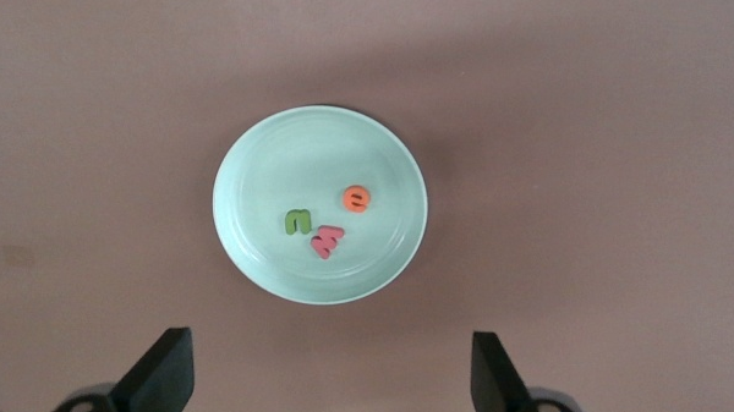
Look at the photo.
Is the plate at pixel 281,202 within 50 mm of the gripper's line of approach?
No.
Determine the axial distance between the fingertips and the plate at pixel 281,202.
0.299 m.
